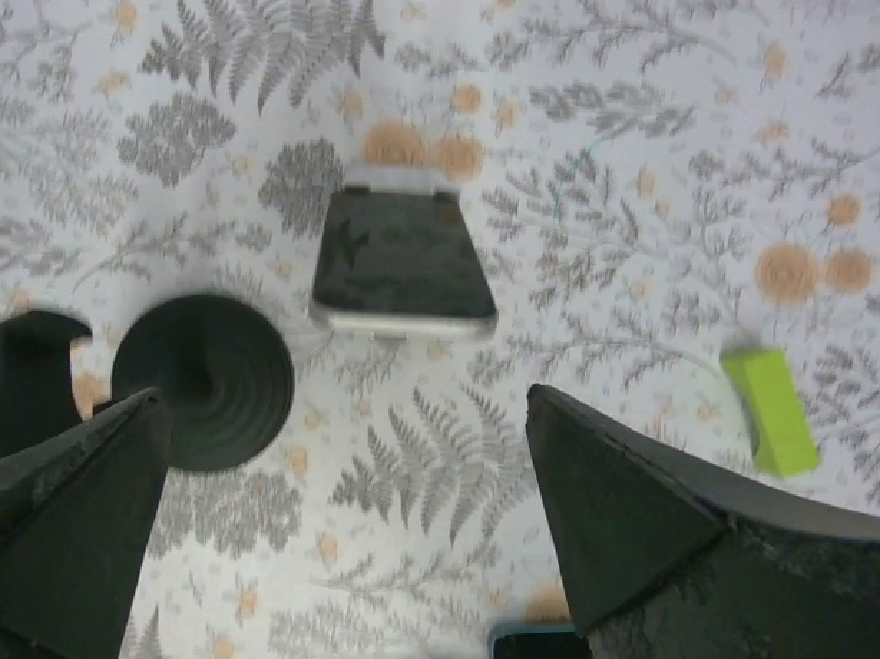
Compared with the phone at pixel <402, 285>, which side is the green block at pixel <757, 368> on in the image, left or right?
right
To reach the phone, which is stationary, would the green block at pixel <757, 368> move closer to the camera or farther from the camera?
closer
